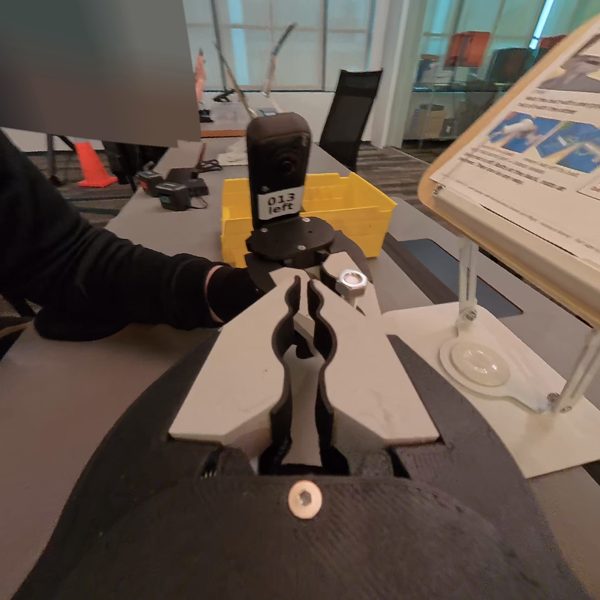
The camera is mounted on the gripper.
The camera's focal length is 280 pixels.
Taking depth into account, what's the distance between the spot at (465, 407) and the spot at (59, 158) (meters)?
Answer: I'd say 5.347 m.
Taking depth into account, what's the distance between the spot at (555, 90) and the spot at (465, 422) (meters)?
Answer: I'd say 0.348 m.
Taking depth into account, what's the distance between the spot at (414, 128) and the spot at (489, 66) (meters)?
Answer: I'd say 1.229 m.
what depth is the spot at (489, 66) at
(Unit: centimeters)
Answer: Around 427.9 cm.
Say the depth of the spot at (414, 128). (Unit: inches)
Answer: 188.1 in or so.
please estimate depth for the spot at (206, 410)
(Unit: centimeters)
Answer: It's about 6.9 cm away.
